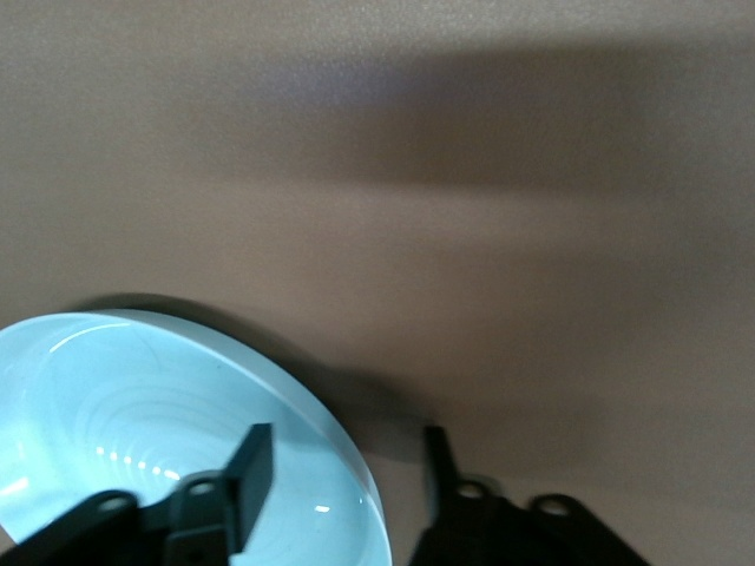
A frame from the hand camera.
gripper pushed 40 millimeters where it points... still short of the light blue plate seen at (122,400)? no
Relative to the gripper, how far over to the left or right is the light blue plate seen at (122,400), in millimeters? 91 millimeters left.
